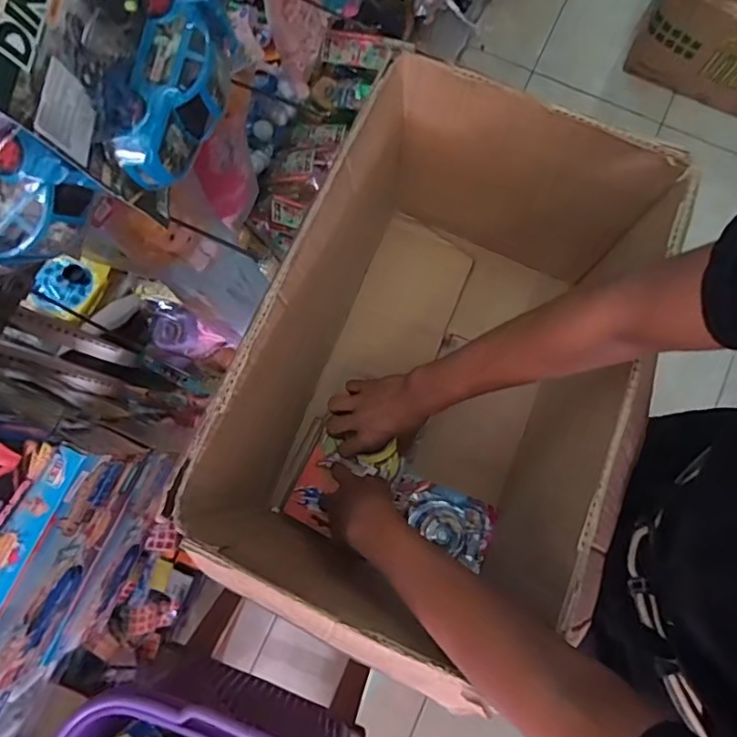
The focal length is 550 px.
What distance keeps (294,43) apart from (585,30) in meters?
1.092

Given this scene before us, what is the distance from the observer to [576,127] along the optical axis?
48.1 cm

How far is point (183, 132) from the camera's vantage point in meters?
0.435

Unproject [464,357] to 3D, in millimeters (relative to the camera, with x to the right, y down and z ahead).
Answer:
(92, -11, 519)

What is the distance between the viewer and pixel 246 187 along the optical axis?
1.045m

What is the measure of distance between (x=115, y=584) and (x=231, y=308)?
1.465 ft

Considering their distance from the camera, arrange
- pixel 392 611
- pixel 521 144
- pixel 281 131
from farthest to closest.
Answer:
1. pixel 281 131
2. pixel 521 144
3. pixel 392 611

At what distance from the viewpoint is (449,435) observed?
2.248ft

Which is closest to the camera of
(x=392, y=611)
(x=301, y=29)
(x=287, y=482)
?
(x=392, y=611)

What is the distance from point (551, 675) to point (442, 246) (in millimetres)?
562

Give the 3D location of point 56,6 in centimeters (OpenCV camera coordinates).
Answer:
(-19.1, -22.3, 34.2)

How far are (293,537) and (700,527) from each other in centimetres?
41.5

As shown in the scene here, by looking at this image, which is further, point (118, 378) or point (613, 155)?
point (118, 378)

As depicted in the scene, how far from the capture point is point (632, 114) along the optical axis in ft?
4.879

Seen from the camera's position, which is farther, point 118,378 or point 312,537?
point 118,378

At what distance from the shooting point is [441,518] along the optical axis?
0.674 m

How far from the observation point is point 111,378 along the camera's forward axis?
113.4 centimetres

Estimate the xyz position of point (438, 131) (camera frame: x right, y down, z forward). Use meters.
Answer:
(0.073, -0.245, 0.560)

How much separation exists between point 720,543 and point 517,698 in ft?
0.489

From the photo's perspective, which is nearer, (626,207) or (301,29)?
(626,207)

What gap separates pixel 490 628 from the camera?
13.91 inches

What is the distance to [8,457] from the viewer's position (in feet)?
1.556

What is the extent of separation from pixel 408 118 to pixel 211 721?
587mm
